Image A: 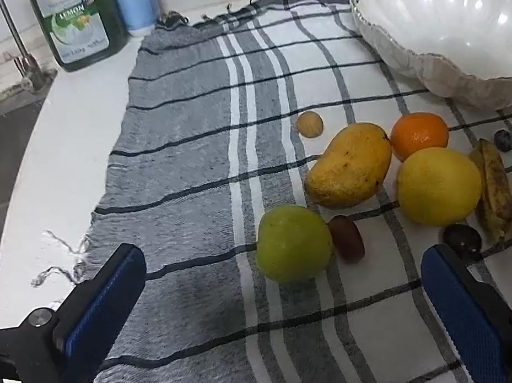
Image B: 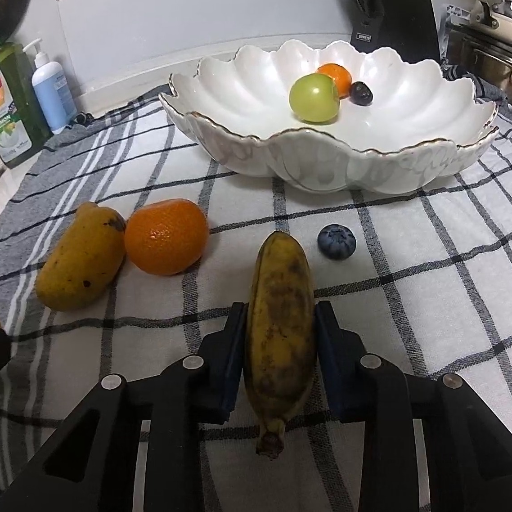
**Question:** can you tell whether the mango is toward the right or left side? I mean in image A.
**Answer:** right

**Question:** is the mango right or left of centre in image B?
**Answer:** left

